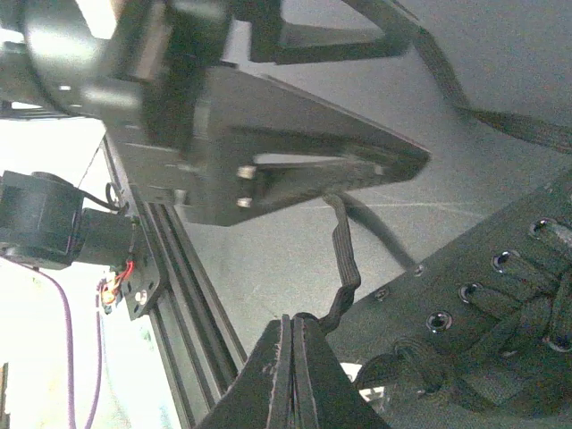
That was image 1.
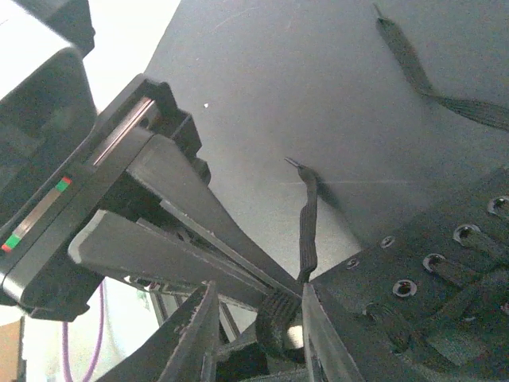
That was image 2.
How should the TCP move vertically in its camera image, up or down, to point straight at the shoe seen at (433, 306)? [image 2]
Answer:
down
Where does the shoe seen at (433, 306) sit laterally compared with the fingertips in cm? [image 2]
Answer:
right: 6.7 cm
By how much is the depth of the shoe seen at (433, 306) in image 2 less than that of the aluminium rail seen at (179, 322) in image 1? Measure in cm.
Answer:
21.6 cm
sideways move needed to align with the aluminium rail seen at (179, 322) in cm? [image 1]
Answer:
left: 10.5 cm
